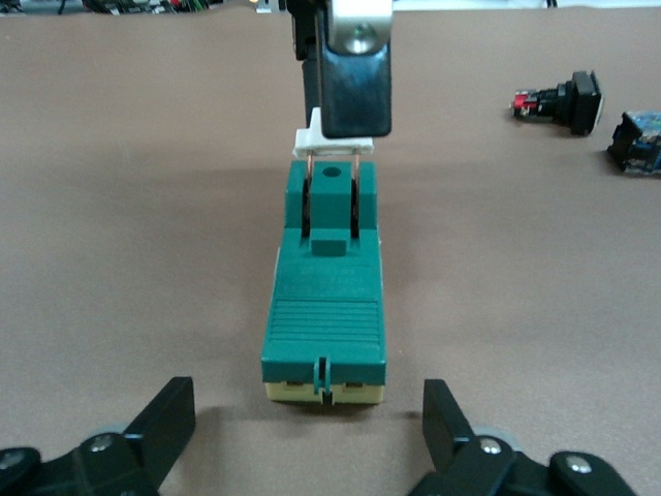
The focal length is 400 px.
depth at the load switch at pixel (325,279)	16 centimeters
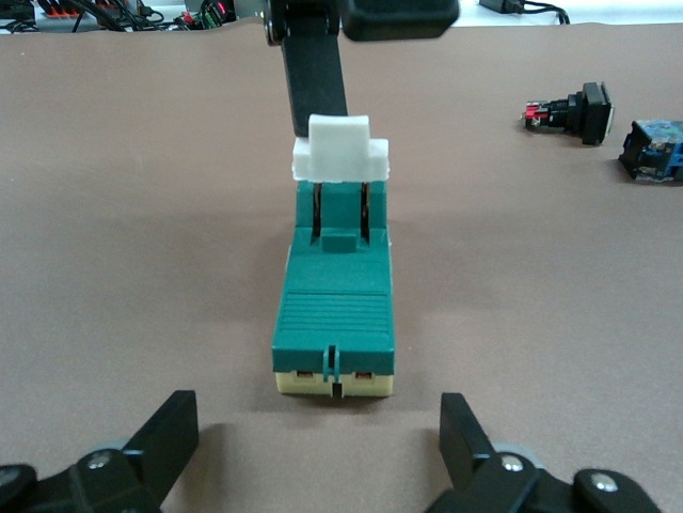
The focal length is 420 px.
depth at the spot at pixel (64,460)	14 centimeters
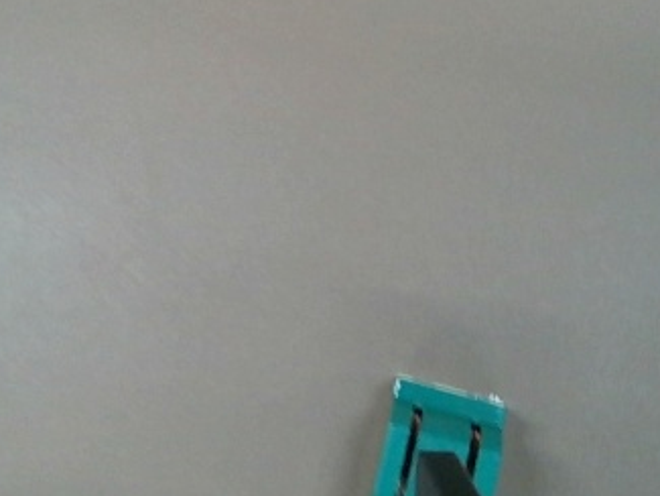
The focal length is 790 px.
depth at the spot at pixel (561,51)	38 centimeters
